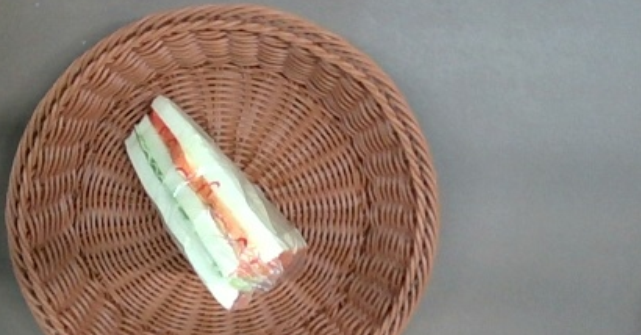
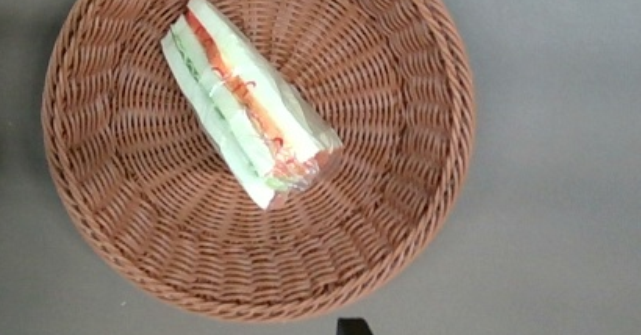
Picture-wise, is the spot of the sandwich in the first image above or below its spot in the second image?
Below.

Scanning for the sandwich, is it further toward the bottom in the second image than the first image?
No.

